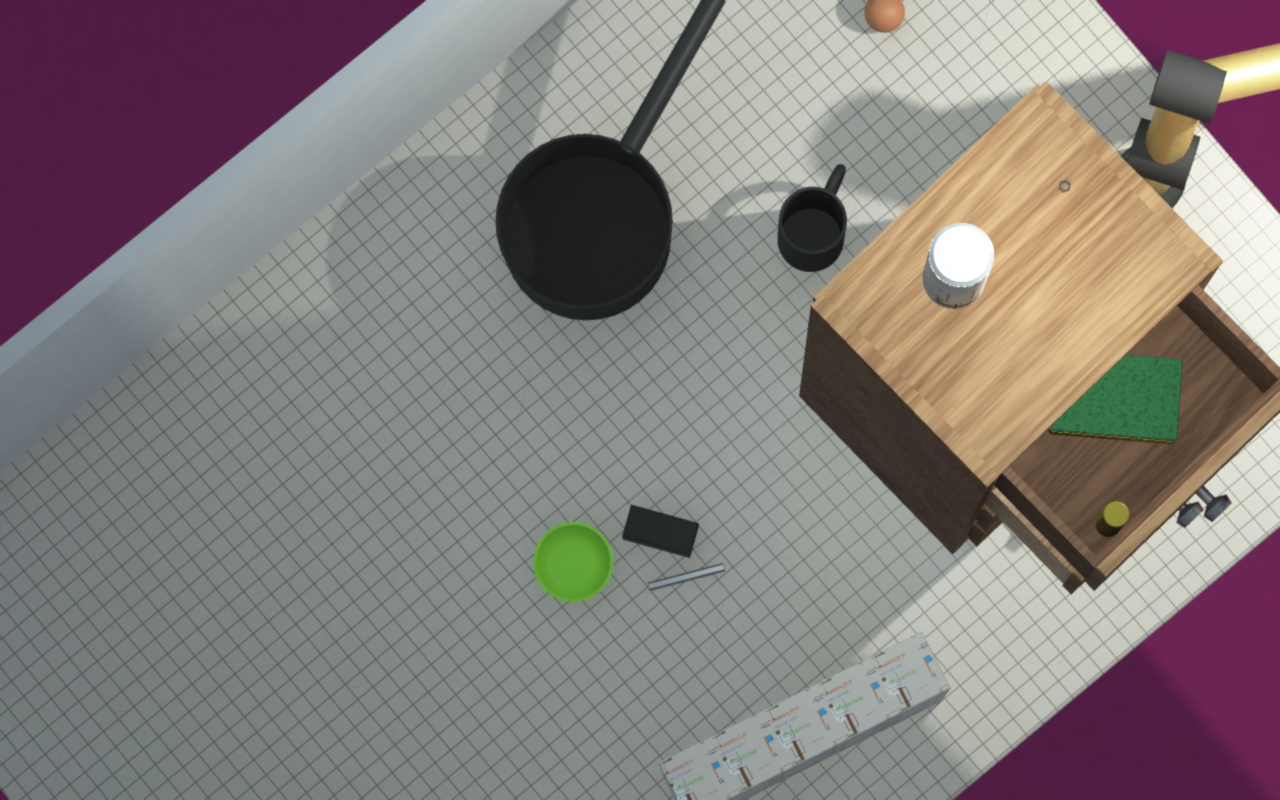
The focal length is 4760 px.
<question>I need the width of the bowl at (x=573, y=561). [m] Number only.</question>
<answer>0.08</answer>
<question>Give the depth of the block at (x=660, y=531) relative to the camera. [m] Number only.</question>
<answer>4.57</answer>
